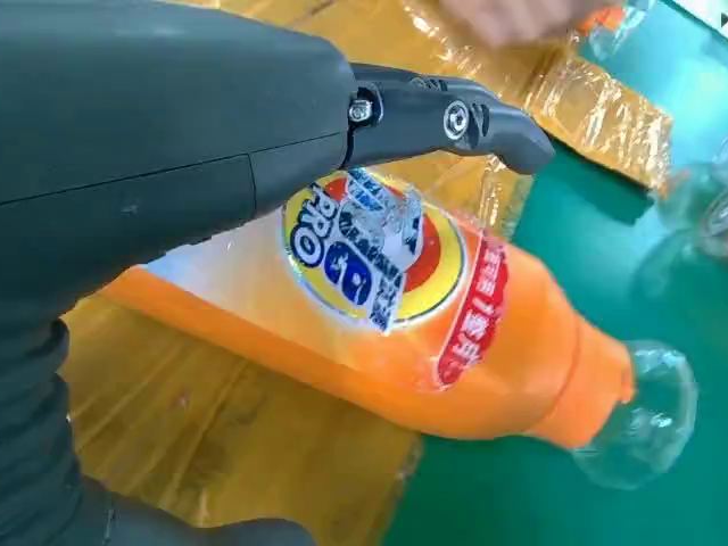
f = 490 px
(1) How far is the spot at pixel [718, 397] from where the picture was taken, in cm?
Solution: Estimated at 18.4 centimeters.
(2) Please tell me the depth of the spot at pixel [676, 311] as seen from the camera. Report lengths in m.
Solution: Approximately 0.201 meters.
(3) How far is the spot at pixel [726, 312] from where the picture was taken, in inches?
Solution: 8.2 inches or so.
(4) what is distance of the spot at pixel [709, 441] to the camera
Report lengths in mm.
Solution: 174 millimeters, roughly.
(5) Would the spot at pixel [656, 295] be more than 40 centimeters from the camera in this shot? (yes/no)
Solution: No
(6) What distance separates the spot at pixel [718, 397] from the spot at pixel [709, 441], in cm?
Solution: That's roughly 2.1 centimeters.
